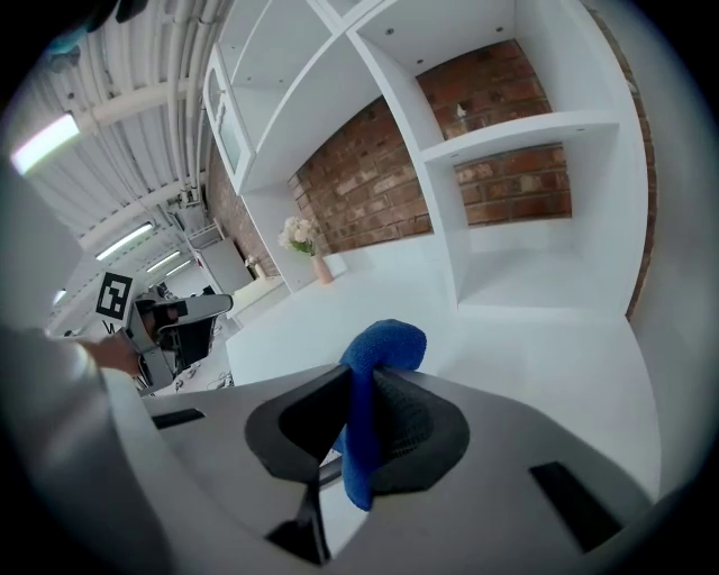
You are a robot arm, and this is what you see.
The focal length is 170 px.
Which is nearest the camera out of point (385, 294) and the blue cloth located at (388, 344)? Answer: blue cloth located at (388, 344)
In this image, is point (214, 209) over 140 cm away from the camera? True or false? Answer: True.
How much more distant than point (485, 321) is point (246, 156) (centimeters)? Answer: 16.7
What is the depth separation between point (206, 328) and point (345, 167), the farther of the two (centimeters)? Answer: 40.4
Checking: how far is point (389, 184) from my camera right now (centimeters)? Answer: 53.7
